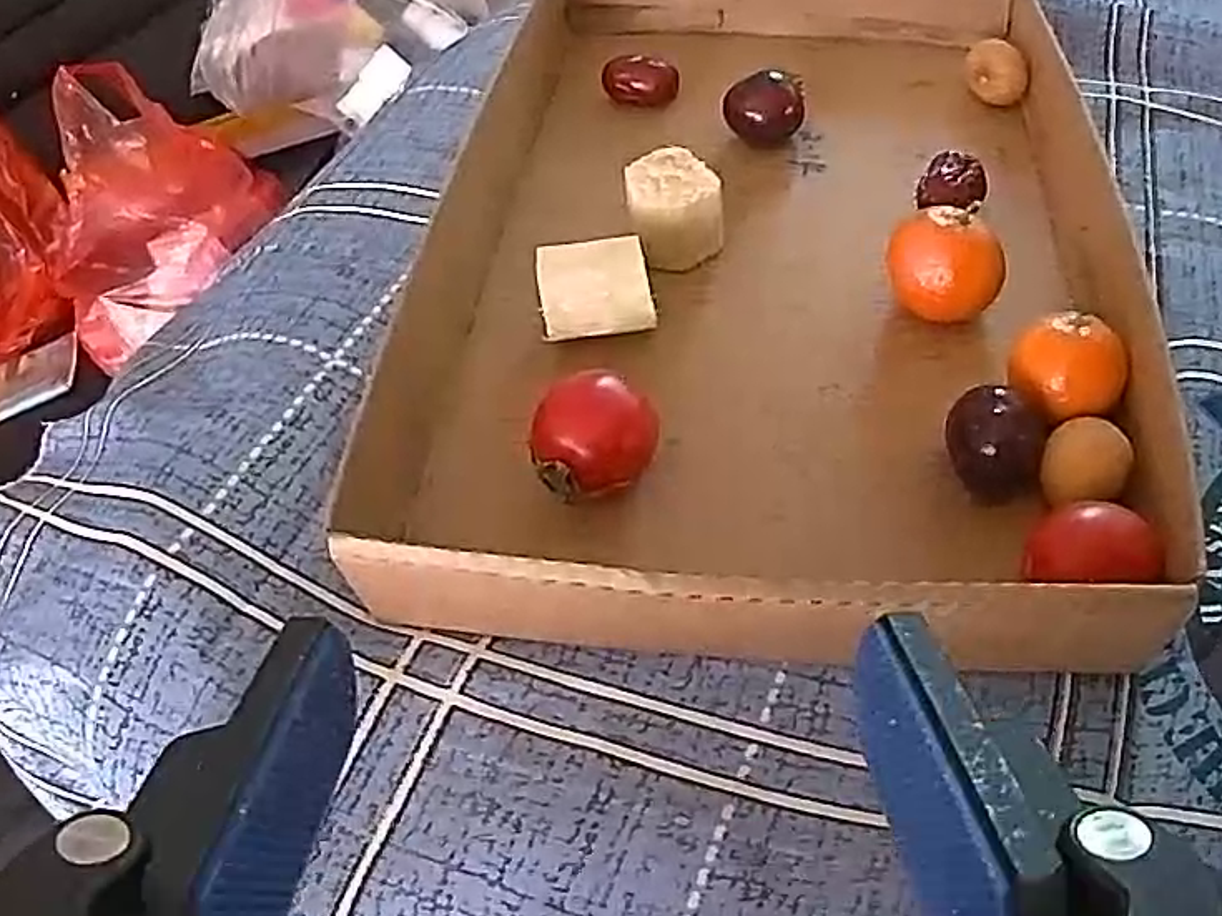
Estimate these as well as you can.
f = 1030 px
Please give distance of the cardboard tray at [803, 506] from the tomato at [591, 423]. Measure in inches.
about 2.3 inches
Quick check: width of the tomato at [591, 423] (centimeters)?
about 3.3 centimeters
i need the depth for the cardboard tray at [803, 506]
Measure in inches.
about 10.2 inches
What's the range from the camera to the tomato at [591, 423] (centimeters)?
about 25.5 centimeters
